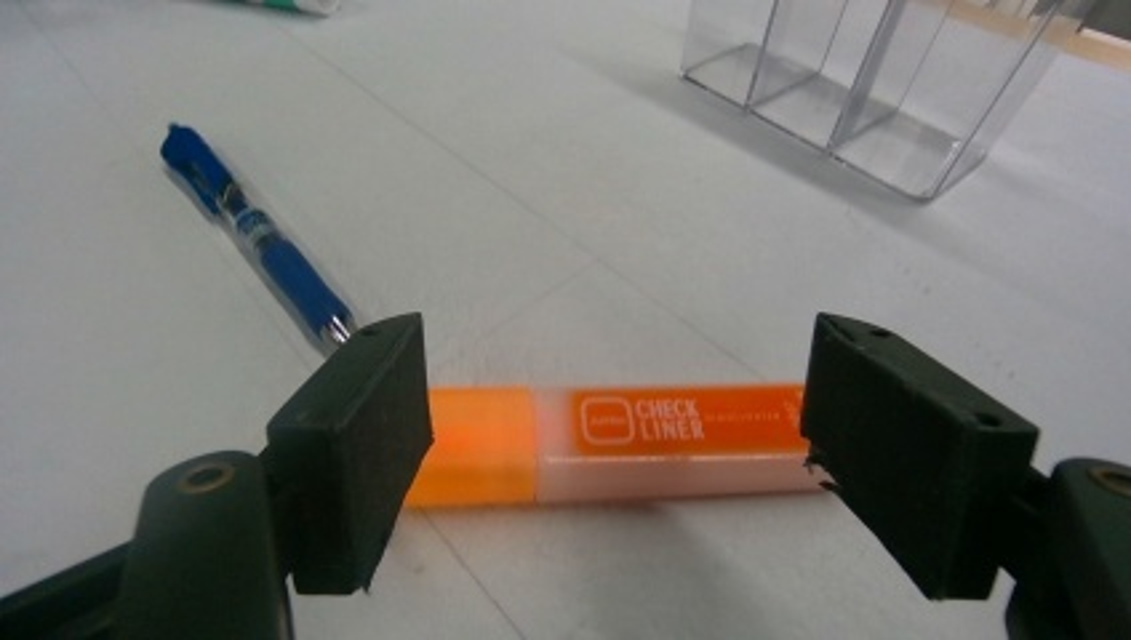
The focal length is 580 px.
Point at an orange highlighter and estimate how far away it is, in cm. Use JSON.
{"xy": [534, 446], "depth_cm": 13.0}
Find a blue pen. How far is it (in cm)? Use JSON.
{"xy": [185, 153], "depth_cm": 21.1}
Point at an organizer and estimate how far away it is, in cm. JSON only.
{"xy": [892, 78], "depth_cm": 20.5}
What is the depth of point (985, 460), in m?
0.07
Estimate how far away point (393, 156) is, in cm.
23.0
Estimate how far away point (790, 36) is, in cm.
22.8
